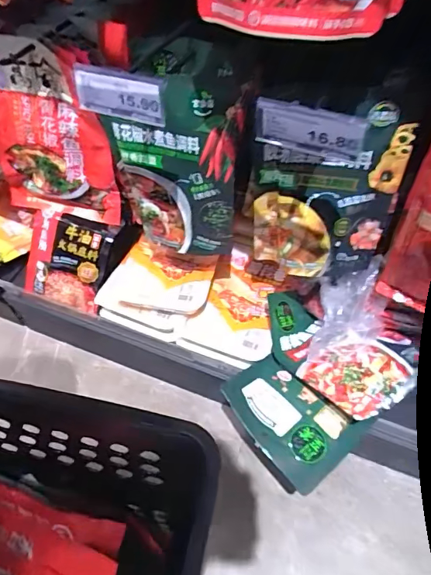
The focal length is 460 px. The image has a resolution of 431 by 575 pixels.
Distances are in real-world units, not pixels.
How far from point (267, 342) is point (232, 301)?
9.6 cm

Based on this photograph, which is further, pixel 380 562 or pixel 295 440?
pixel 380 562

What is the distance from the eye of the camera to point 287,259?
659 millimetres

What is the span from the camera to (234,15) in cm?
38.7

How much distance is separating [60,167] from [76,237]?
12.0 cm

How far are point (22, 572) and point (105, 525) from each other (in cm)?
9.0

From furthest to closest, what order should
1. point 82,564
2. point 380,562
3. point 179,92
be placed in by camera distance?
point 380,562
point 179,92
point 82,564

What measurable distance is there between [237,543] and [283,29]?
72.9 centimetres

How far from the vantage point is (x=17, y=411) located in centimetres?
37.8

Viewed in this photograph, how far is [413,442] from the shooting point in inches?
27.62

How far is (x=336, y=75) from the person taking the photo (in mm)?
524

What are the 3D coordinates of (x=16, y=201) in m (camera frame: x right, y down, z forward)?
(-0.353, -0.152, 0.814)

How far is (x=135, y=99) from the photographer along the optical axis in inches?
18.35

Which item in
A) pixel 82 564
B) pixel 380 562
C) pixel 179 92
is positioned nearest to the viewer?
pixel 82 564

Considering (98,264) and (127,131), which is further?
(98,264)

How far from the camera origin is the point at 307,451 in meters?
0.64

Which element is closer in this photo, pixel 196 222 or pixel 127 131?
pixel 127 131

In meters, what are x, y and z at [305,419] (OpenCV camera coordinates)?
(0.130, 0.190, 0.658)

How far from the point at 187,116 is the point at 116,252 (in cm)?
31.4

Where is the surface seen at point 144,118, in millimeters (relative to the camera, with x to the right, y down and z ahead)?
(-74, -177, 479)

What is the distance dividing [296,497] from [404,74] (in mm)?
656

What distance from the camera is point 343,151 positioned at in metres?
0.43

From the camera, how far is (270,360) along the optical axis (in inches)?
28.33
